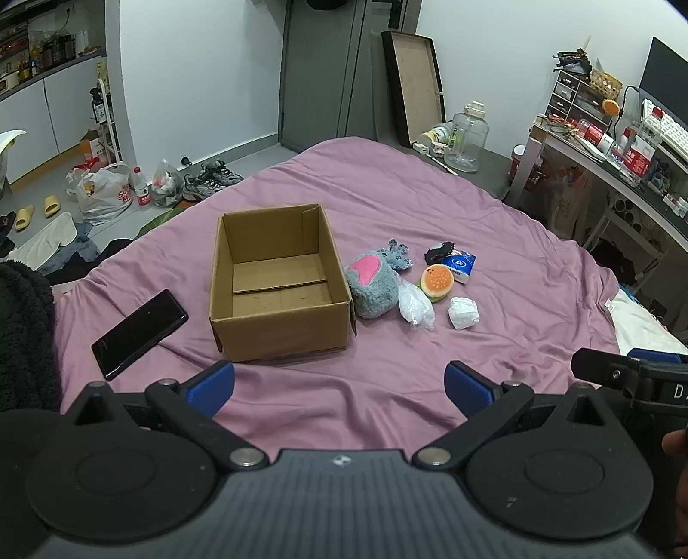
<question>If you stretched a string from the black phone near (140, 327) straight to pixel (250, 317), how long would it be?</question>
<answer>222 mm</answer>
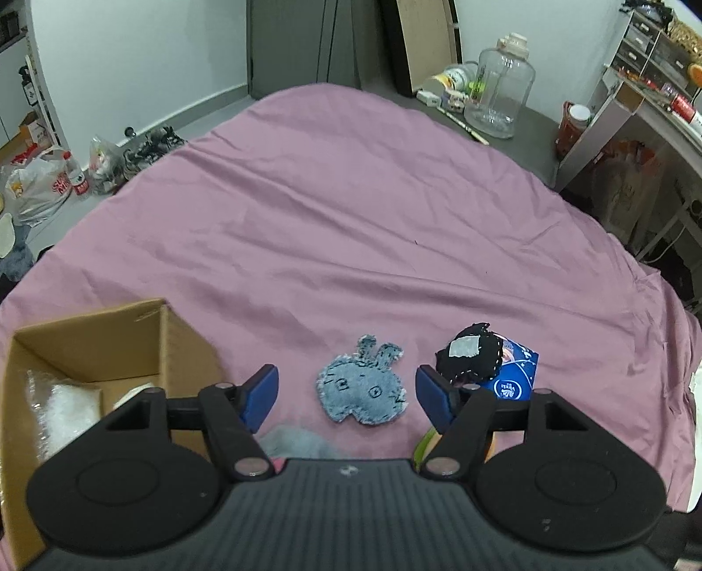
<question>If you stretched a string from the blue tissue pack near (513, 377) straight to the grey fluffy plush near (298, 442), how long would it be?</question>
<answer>171 mm</answer>
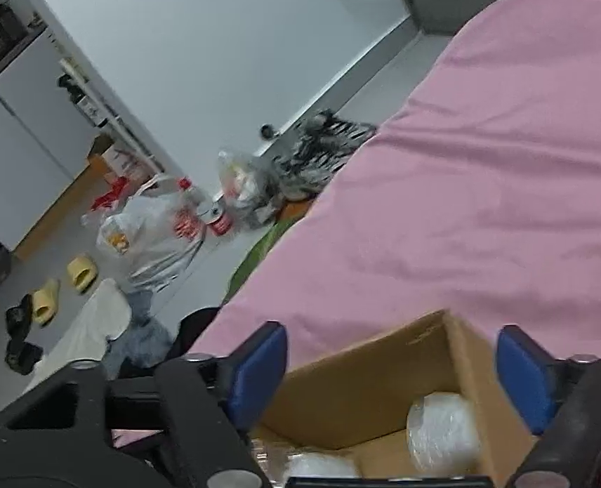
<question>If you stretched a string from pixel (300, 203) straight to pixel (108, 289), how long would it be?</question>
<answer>719 mm</answer>
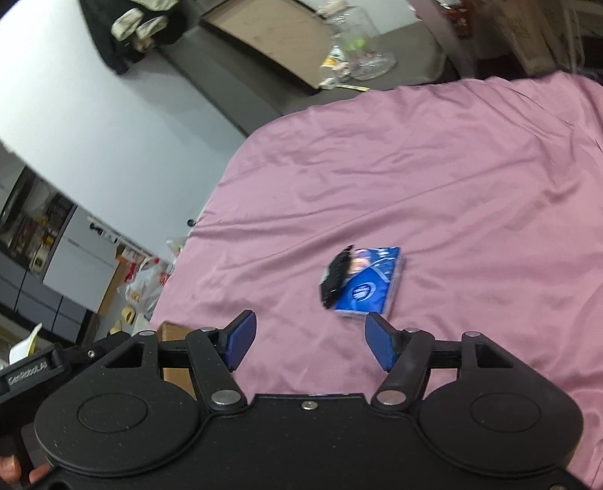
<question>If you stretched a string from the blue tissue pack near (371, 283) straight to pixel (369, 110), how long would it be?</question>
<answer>318 mm</answer>
